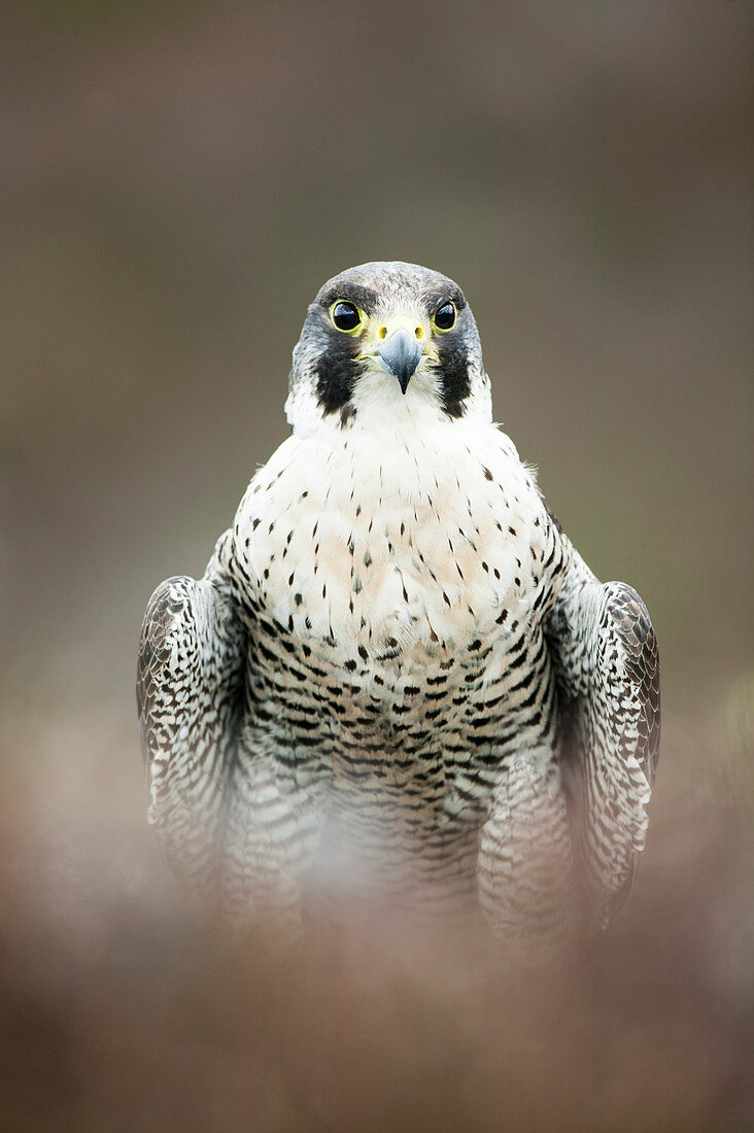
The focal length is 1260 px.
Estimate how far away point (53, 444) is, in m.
0.641
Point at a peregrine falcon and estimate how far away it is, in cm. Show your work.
Location: (401, 652)
Edges: (360, 267), (423, 905)
Apparent size = √((423 - 360)² + (905 - 267)²) = 641 px
True size ≈ 27.5 cm
Distance = focal length × true size / apparent size = 1260 × 27.5 / 641 = 54.1 cm
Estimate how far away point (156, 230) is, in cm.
65.8
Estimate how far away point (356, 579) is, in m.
0.503
